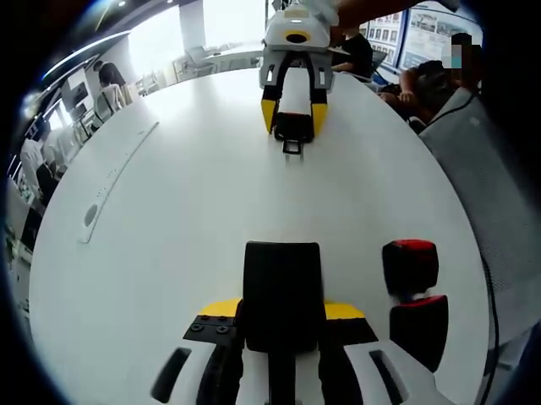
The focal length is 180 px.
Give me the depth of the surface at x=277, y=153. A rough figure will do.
Approximately 21 cm.

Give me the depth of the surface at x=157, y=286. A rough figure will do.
Approximately 12 cm.

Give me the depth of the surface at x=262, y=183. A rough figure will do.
Approximately 18 cm.

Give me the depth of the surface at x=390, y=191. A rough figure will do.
Approximately 18 cm.

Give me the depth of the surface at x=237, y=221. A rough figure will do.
Approximately 16 cm.

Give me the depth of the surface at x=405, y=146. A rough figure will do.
Approximately 23 cm.

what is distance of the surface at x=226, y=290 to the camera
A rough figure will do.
Roughly 13 cm.

